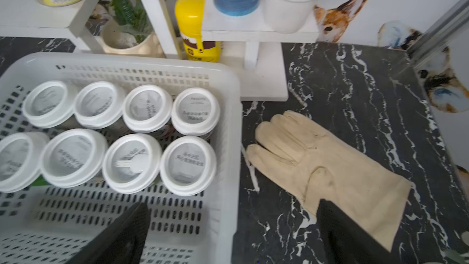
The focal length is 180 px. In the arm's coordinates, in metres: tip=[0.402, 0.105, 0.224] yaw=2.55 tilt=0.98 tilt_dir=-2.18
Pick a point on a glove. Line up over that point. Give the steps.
Glove: at (327, 165)
Where the gripper would land: (233, 213)
Gap right in the image ≈ 0.162 m
Gap up in the image ≈ 0.070 m
Image right, in the arm's axes = (cos(yaw), sin(yaw)) = (cos(2.55), sin(2.55)) = (-0.830, 0.558)
Image up, in the arm's axes = (-sin(yaw), cos(yaw)) = (-0.558, -0.830)
Move = gap right * image right + gap up * image up = 0.162 * (-0.830, 0.558) + 0.070 * (-0.558, -0.830) = (-0.174, 0.032) m
Target = tip + move = (0.402, 0.105) + (-0.174, 0.032) = (0.228, 0.137) m
Distance to move = sqrt((-0.174)^2 + 0.032^2) = 0.177 m
Lined up already (within 0.02 m)? 0.177 >= 0.02, so no
